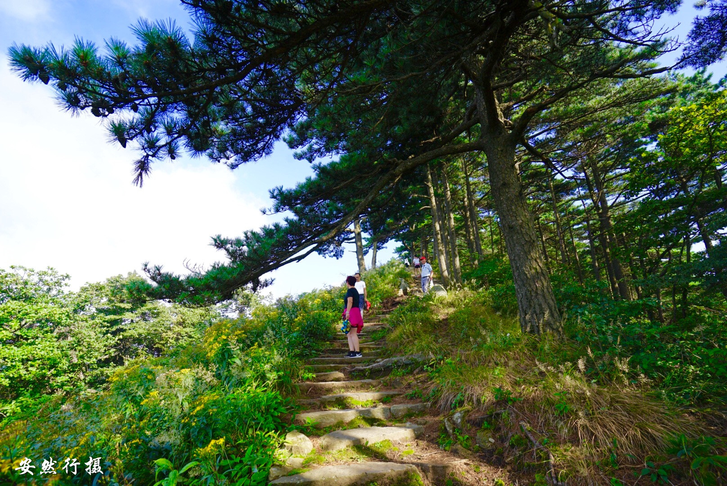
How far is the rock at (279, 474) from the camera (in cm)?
294.1
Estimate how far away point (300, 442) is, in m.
3.39
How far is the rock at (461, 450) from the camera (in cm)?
325.1
